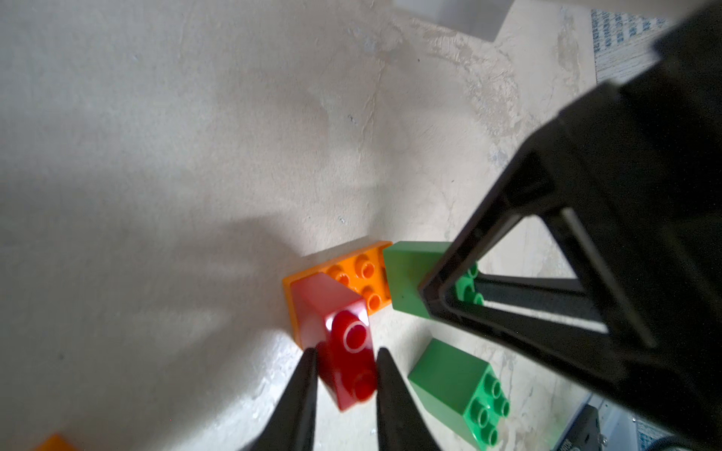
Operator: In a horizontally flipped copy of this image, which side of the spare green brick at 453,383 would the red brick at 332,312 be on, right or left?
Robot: right
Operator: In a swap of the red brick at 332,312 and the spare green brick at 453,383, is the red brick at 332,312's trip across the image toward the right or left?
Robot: right
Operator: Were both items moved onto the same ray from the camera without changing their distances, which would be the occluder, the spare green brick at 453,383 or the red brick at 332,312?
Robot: the red brick
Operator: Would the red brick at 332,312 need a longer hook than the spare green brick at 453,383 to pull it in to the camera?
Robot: no
